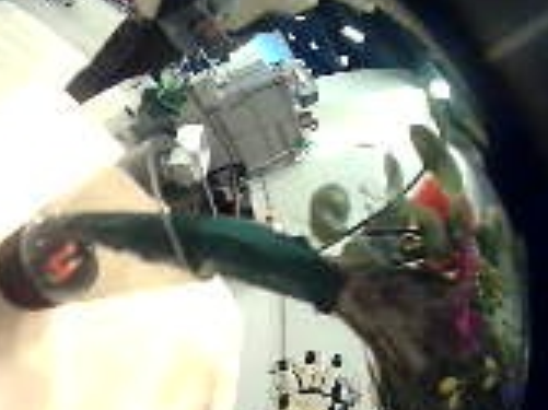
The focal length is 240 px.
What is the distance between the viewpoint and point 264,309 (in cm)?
167.7

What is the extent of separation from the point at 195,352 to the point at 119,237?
24.48 inches

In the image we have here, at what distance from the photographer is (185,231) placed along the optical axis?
0.169 meters

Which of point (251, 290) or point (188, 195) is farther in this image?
point (251, 290)

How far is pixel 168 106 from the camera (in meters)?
1.824

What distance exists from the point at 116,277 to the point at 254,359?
152.9 centimetres

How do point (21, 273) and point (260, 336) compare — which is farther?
point (260, 336)

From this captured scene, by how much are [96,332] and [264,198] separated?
7.321 feet

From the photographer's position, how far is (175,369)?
19.31 inches

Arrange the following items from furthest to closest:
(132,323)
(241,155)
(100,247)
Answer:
(241,155) > (132,323) > (100,247)

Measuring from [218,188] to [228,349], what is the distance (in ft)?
4.846

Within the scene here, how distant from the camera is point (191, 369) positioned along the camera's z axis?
57.5 cm

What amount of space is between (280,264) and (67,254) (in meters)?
0.158

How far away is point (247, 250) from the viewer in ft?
0.570

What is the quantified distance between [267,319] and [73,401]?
4.991 feet

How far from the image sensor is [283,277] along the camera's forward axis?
0.589 ft

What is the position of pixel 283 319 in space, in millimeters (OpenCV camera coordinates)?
(110, 689, 1616)

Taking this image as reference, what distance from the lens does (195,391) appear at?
0.564m

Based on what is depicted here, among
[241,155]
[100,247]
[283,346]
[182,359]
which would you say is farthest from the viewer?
[241,155]

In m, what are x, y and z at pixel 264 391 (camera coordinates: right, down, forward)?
(0.070, 1.003, 1.267)

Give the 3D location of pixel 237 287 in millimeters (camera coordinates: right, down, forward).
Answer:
(-235, 582, 1846)

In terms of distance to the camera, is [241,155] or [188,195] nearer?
[188,195]

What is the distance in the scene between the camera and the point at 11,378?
114 millimetres
